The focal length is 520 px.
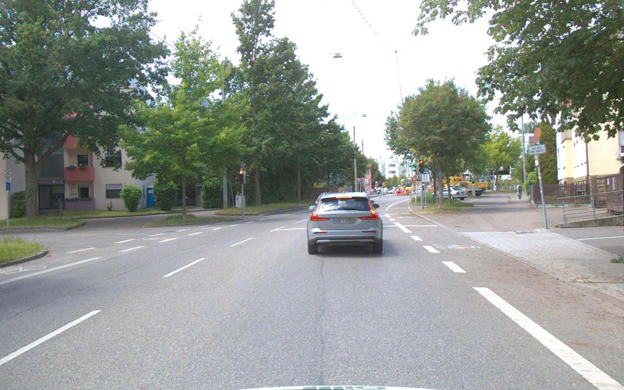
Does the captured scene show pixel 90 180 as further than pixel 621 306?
Yes

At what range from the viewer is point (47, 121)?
34.5 m

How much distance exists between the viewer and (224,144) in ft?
103

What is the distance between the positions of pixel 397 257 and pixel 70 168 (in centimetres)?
4281

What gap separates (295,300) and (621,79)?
7617mm

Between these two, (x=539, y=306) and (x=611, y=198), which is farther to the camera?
(x=611, y=198)

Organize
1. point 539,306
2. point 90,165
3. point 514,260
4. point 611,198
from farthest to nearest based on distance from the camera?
1. point 90,165
2. point 611,198
3. point 514,260
4. point 539,306

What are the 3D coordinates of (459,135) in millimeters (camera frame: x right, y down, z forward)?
(8393, -3180, 31033)

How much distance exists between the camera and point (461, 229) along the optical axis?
64.7ft

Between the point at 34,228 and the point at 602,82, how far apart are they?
28316 mm

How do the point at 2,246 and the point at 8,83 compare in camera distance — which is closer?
the point at 2,246

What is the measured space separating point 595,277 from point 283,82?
35212mm

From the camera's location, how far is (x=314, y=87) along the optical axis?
181 ft

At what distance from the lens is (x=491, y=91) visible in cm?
1208

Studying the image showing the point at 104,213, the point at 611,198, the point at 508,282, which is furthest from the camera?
the point at 104,213

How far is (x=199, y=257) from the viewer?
540 inches

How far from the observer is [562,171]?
41978mm

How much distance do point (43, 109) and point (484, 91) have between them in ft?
92.6

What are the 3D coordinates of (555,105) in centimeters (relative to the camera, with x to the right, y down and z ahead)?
(524, -180, 1153)

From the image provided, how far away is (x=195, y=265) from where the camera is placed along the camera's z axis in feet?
39.3

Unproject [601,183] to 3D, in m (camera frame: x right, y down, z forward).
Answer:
(15.73, -0.42, 29.06)

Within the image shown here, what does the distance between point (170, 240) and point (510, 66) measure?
540 inches

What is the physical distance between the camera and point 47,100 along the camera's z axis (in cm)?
3325
